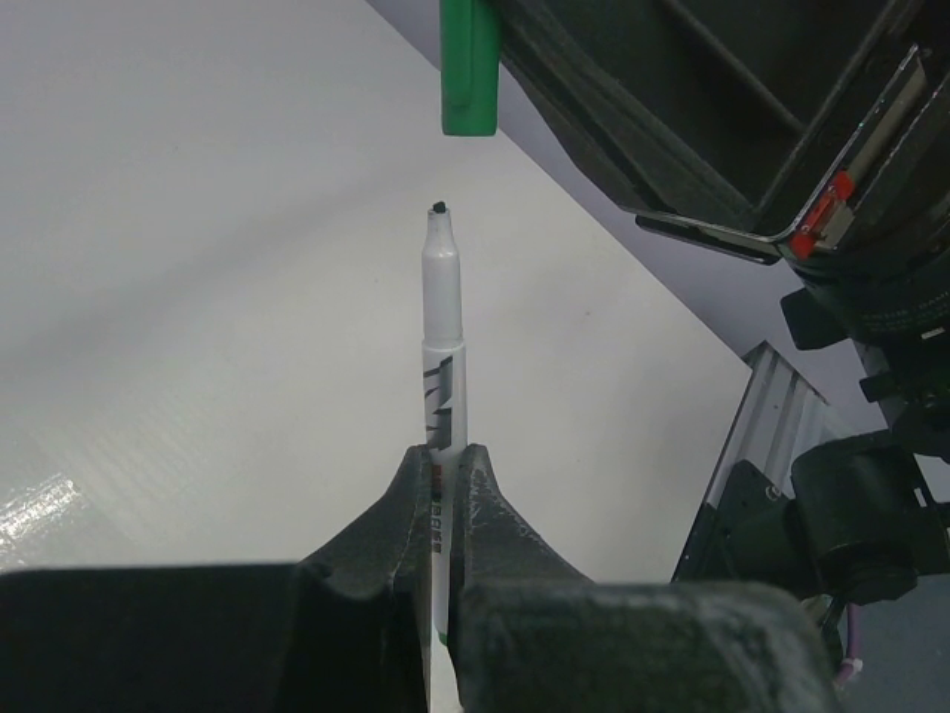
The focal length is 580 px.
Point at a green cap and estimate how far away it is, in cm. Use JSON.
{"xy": [469, 21], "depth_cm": 10.3}
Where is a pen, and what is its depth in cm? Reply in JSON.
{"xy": [443, 345], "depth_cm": 12.9}
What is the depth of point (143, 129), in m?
0.391
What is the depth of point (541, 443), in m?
0.413
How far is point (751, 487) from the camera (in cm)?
49.0
